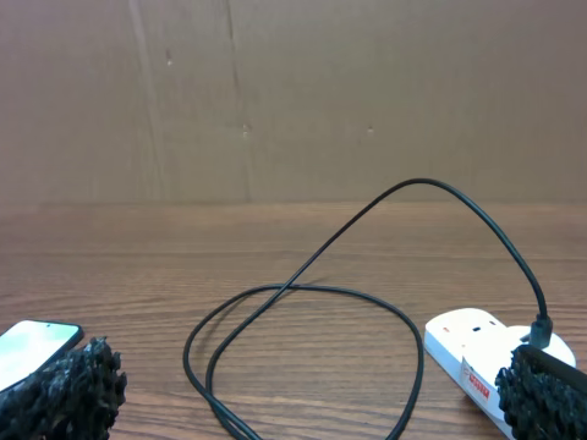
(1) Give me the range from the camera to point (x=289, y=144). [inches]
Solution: 24.0 inches.
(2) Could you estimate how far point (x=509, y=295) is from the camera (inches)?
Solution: 15.3 inches.
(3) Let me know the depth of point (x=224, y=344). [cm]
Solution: 36.2 centimeters.
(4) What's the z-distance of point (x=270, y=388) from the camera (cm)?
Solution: 31.5 centimeters.
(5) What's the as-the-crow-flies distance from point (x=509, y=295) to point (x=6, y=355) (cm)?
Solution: 47.5 centimeters.
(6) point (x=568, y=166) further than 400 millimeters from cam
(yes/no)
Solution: Yes.
